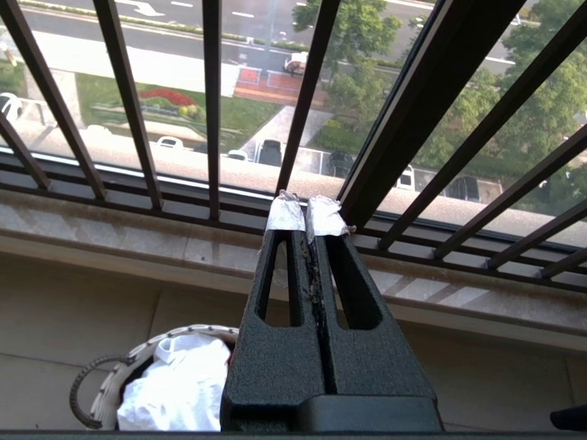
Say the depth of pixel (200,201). The camera is separated from pixel (200,201) by 72.6 cm.
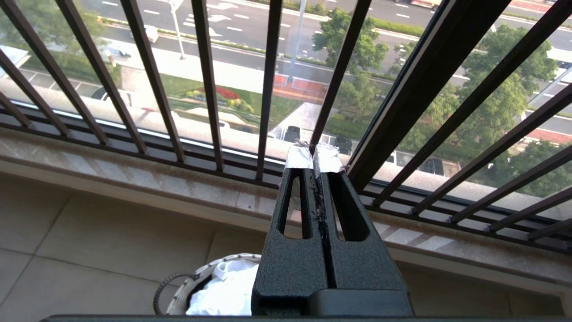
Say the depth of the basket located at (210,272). The camera is separated from the basket located at (210,272) by 66.6 cm.
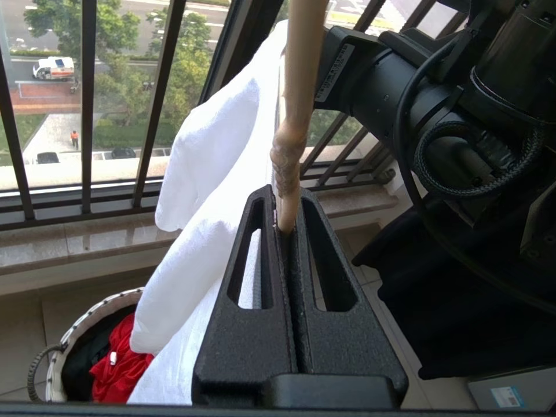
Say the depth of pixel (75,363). The camera is separated from pixel (75,363) by 67.8 cm.
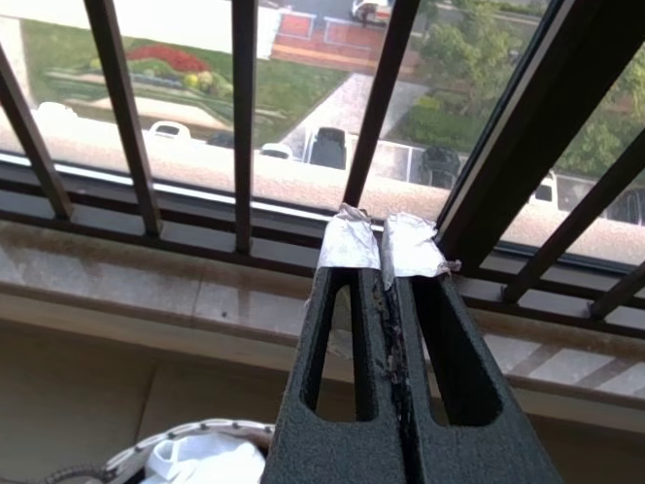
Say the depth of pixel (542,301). The camera is separated from pixel (542,301) by 73.4 cm.
